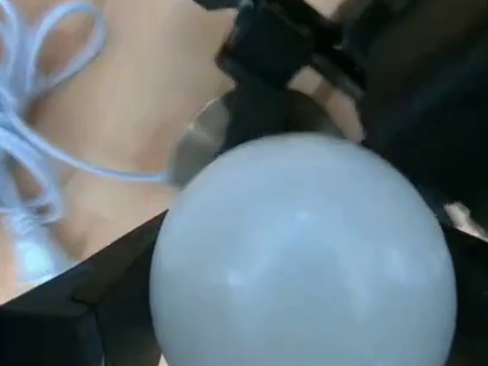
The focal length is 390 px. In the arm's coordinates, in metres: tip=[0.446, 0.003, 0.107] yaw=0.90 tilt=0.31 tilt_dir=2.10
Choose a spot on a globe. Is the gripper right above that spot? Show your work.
Globe: at (305, 253)
Where the gripper would land: (286, 222)
Offset right in the image ≈ -0.007 m (measured in the arm's xy plane; from this camera angle, the point appears right of the landing spot)
Offset up in the image ≈ 0.005 m (measured in the arm's xy plane; from this camera angle, the point appears below the landing spot)
Image right, in the arm's axes = (cos(yaw), sin(yaw)) = (cos(0.90), sin(0.90)) = (0.622, 0.783)
Image up, in the arm's axes = (-sin(yaw), cos(yaw)) = (-0.783, 0.622)
Move = offset right * image right + offset up * image up = -0.007 * (0.622, 0.783) + 0.005 * (-0.783, 0.622) = (-0.008, -0.002) m
Target = tip + move = (0.446, 0.003) + (-0.008, -0.002) = (0.438, 0.001) m
Length of the move = sqrt((-0.008)^2 + (-0.002)^2) = 0.008 m
Lined up (within 0.02 m)? 0.008 < 0.02, so yes
